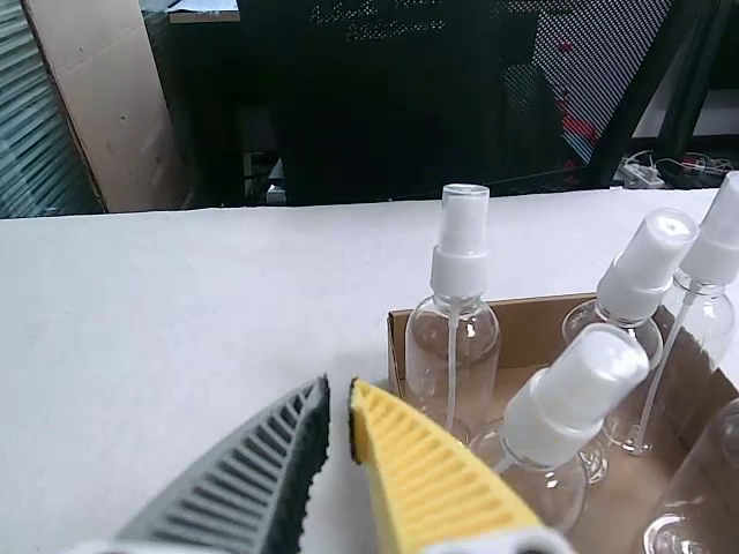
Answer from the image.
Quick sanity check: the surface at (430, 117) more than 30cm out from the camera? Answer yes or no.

Yes.

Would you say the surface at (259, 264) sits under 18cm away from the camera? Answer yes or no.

No.

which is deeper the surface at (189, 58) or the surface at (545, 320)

The surface at (189, 58).

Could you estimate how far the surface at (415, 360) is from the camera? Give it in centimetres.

24.5cm.

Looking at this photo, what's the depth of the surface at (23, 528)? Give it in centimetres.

26.0cm.

